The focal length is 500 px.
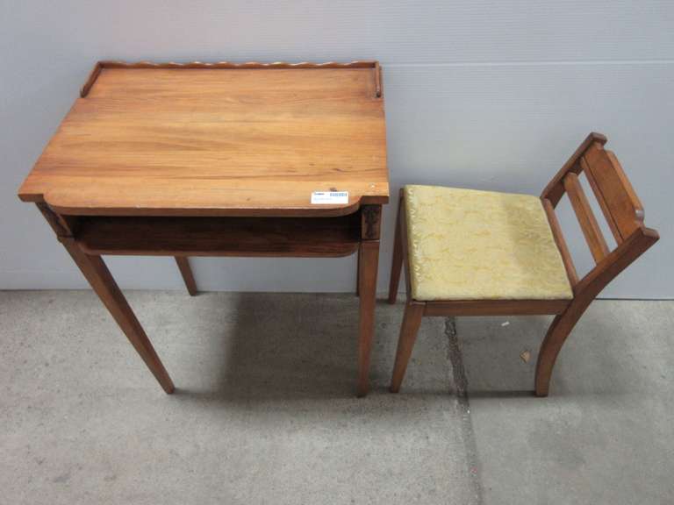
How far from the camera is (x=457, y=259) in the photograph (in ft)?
3.96

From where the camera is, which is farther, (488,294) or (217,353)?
(217,353)

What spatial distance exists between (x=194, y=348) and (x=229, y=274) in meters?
0.27

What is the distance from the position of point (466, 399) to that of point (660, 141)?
882 mm

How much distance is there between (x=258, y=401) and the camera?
151 cm

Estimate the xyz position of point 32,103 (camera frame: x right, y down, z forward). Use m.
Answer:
(-0.75, -0.37, 1.23)

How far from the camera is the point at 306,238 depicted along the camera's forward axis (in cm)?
102

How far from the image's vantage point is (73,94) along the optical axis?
1215mm

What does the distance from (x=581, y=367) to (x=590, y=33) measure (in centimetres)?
100

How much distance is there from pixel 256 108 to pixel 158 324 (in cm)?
95

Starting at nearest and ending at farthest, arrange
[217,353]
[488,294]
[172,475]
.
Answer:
[488,294]
[172,475]
[217,353]

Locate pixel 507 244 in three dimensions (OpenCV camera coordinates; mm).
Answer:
(424, -21, 1239)

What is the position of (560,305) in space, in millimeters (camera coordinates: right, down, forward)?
(532, 127, 1189)

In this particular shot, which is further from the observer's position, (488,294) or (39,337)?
(39,337)

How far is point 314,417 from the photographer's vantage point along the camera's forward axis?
148cm

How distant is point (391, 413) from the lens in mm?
1480

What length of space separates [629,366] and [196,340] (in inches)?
55.3

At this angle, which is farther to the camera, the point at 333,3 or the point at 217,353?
the point at 217,353

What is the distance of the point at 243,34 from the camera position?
44.3 inches

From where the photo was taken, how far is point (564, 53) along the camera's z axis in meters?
1.12

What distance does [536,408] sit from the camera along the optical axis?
1.48m

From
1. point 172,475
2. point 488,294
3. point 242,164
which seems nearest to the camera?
point 242,164

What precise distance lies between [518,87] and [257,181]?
0.69m
